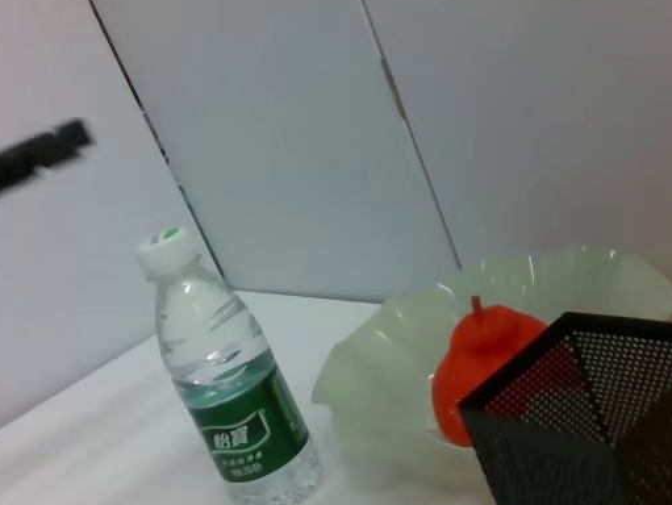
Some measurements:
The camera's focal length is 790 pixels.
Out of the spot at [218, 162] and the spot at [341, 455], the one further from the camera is the spot at [218, 162].
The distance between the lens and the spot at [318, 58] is 64 cm.
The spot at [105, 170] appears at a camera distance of 88 cm.
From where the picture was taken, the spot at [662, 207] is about 47 cm away.
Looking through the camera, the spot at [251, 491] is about 48 cm away.
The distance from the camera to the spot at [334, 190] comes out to 71 cm.
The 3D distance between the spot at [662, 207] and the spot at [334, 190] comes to 31 cm.
